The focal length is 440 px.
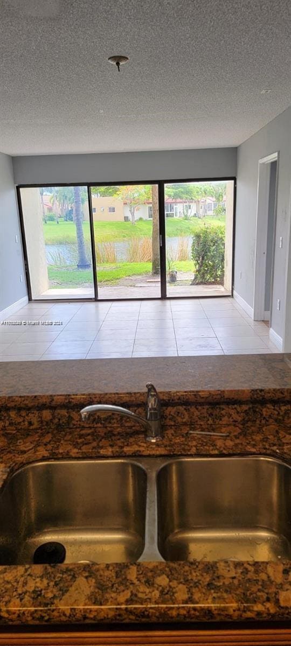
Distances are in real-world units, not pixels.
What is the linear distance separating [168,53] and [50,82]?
968mm

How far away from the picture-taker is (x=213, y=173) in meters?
7.18

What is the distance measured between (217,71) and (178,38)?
726mm

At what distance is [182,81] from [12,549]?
3.25m

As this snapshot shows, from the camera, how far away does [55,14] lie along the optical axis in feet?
6.92

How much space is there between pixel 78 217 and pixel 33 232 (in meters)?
0.95

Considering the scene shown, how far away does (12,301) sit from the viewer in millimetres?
7035

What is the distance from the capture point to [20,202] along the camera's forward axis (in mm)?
7441

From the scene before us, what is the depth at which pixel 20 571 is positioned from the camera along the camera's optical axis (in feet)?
2.69

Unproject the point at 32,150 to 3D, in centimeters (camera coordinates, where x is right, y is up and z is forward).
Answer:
(-170, 259, 661)

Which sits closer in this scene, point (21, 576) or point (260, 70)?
point (21, 576)

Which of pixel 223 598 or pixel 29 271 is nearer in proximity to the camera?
pixel 223 598

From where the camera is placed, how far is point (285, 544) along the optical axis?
3.80ft

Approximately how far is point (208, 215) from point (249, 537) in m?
6.87

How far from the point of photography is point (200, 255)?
304 inches

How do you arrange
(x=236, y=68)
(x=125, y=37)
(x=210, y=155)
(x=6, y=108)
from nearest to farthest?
(x=125, y=37), (x=236, y=68), (x=6, y=108), (x=210, y=155)

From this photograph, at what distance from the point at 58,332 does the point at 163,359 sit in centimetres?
428

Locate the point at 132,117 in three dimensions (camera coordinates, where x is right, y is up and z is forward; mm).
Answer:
(-133, 2075, 4453)

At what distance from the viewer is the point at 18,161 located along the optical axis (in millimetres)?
7273

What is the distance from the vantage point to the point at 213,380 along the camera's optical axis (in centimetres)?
141

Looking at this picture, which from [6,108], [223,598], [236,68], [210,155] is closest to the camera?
[223,598]

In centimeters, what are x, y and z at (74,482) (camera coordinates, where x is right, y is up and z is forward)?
(-20, -45, 124)

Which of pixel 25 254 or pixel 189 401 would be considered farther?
pixel 25 254
